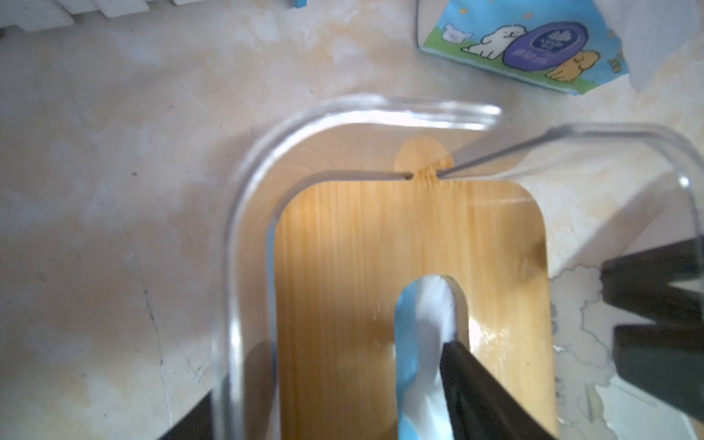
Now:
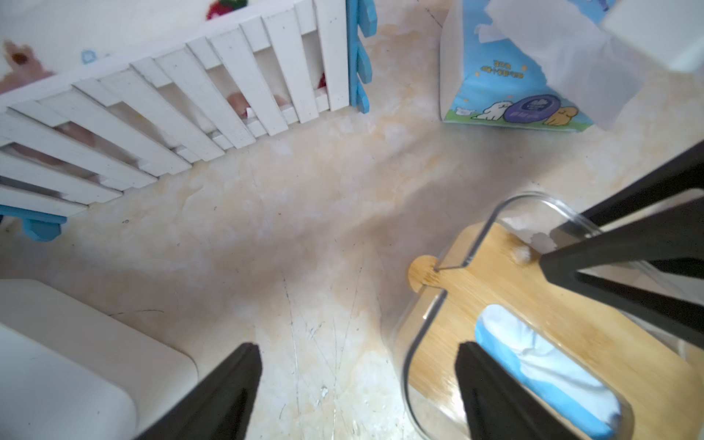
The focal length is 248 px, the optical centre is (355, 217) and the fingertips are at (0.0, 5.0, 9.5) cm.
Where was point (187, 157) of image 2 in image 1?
out of view
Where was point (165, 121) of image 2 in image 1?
out of view
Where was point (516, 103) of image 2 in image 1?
[529, 32]
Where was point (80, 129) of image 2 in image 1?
out of view
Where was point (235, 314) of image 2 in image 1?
[44, 358]
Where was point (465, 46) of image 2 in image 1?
out of view
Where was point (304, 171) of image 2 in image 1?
[186, 98]
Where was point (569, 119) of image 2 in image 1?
[578, 73]
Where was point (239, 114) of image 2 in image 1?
out of view
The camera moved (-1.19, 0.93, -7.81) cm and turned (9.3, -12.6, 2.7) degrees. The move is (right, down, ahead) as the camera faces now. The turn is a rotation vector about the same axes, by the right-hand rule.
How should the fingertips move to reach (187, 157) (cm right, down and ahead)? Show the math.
In image 1: out of view, so can't triangulate
Estimated depth ≈ 21.4 cm
Right of the camera ≈ -14.6 cm
Down from the camera ≈ -4.9 cm
From the fingertips = (right, down, depth) − fingertips = (-14.6, -4.9, 21.4) − (0.0, 5.0, 9.5) = (-14.6, -9.9, 11.9) cm
Between the fingers? no
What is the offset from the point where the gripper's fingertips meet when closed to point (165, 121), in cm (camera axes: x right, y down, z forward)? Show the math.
In image 1: out of view, so can't triangulate
Estimated depth ≈ 16.9 cm
Right of the camera ≈ -13.1 cm
Down from the camera ≈ -6.2 cm
From the fingertips = (right, down, depth) − fingertips = (-13.1, -6.2, 16.9) − (0.0, 5.0, 9.5) = (-13.1, -11.2, 7.4) cm
Between the fingers? no
